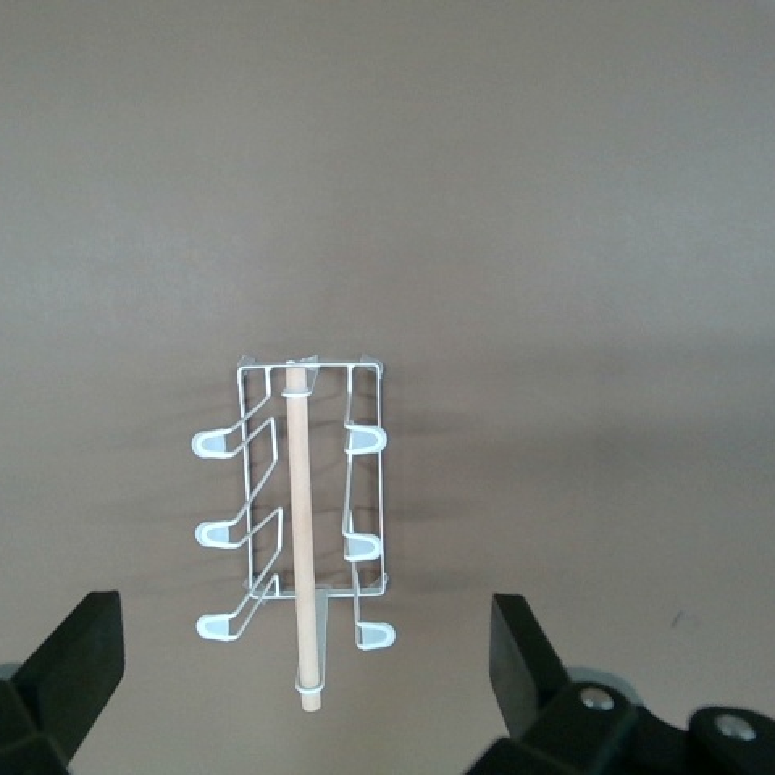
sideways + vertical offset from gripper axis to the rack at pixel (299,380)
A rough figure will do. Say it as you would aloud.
left: one inch, then up: two inches
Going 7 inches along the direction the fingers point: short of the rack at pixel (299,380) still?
yes
